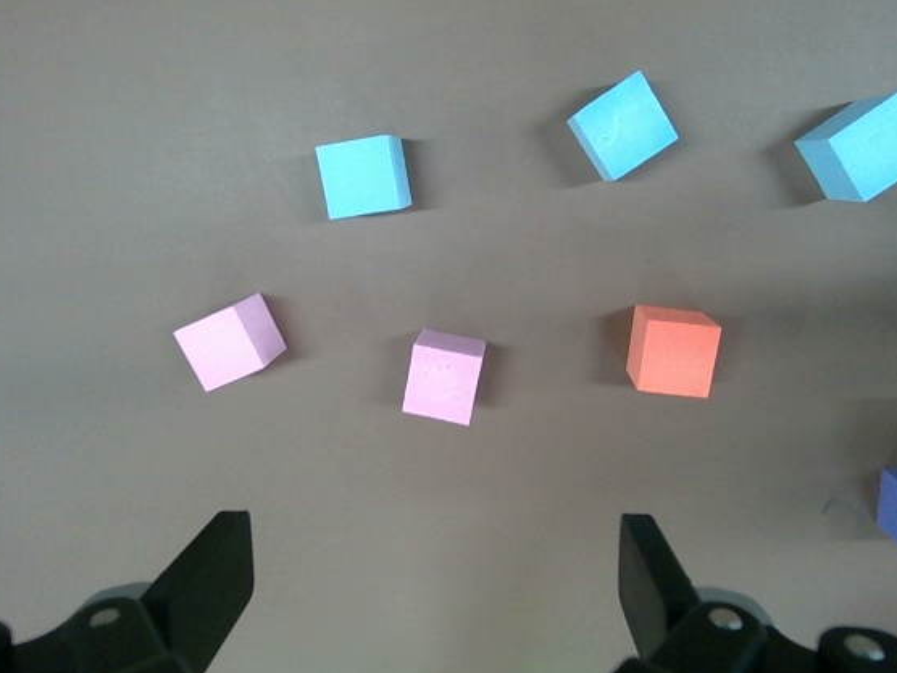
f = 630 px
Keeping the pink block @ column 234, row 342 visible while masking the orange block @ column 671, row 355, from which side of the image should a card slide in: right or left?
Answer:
Right
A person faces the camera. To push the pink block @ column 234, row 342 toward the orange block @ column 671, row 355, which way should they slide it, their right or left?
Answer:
Left
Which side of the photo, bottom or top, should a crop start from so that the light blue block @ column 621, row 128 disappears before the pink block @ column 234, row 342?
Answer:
Top
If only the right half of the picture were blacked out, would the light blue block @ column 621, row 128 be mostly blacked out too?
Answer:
Yes
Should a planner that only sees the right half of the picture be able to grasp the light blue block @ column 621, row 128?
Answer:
Yes
